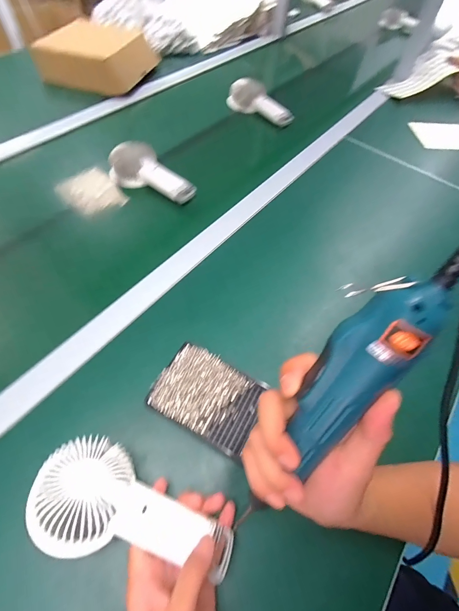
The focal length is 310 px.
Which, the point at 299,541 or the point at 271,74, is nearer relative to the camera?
the point at 299,541

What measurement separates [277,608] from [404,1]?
2.17 meters

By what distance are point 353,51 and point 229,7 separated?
90.3 cm

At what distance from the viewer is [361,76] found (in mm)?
1816

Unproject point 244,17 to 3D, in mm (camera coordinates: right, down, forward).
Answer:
(47, -879, 937)

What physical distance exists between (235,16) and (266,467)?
1219 mm

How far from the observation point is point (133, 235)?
53.1 cm

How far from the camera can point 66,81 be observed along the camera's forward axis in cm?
72.1

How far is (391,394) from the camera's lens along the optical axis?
0.18 m

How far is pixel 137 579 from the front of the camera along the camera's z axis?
0.784 feet

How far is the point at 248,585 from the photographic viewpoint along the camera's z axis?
0.28 m

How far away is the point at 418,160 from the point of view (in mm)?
718

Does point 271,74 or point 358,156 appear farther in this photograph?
point 271,74

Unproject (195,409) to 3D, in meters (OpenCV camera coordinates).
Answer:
(-0.039, 0.118, 0.347)

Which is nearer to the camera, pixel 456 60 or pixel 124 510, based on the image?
pixel 124 510

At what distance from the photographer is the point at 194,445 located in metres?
0.36

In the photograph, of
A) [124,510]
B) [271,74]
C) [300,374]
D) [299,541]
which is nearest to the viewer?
[300,374]

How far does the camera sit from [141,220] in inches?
21.29

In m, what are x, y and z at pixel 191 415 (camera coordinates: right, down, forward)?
(-0.042, 0.123, 0.344)

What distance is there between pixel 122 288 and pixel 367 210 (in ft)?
2.01

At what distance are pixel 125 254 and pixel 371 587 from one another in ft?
1.72

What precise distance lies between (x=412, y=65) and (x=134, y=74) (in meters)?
0.78

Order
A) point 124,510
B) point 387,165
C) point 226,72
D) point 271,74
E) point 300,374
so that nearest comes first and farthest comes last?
point 300,374 → point 124,510 → point 387,165 → point 226,72 → point 271,74
